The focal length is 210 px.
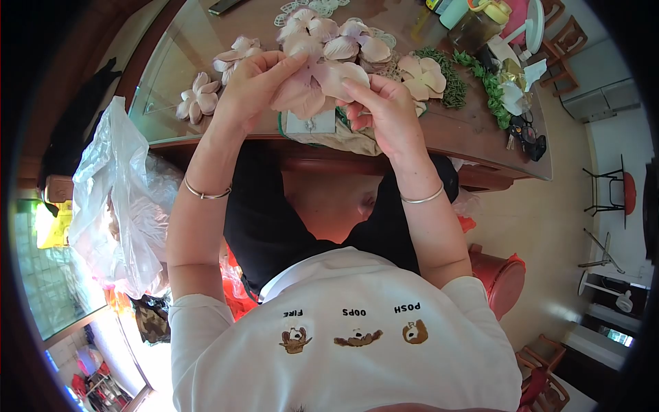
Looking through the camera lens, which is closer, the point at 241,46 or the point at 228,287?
the point at 241,46

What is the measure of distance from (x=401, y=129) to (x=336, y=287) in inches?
7.34

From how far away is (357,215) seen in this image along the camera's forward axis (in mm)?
813

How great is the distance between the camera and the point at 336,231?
766 mm

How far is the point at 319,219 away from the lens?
81.9 cm

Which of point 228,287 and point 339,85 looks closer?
point 339,85

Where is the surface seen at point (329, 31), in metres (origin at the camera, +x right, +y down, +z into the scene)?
(-0.016, -0.332, 0.284)

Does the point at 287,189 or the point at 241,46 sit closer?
the point at 241,46

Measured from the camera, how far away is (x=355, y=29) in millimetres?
267

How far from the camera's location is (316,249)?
0.49 meters

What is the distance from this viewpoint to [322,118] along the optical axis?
0.32 metres

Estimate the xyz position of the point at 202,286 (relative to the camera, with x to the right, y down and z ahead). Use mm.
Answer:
(-177, 98, 220)

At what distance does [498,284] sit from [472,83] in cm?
67.3

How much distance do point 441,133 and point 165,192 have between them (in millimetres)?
535

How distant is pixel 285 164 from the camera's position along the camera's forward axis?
0.64 meters

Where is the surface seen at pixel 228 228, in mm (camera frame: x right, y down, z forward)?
(-219, 35, 379)

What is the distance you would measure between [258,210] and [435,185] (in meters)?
0.30

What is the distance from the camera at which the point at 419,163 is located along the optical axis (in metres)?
0.22

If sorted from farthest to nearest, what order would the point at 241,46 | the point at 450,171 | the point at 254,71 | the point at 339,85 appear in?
the point at 450,171 → the point at 241,46 → the point at 339,85 → the point at 254,71

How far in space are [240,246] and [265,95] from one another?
30.1cm

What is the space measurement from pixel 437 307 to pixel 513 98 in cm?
51.8

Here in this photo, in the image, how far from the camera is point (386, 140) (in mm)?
227

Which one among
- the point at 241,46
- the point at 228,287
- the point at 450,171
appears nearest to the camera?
the point at 241,46
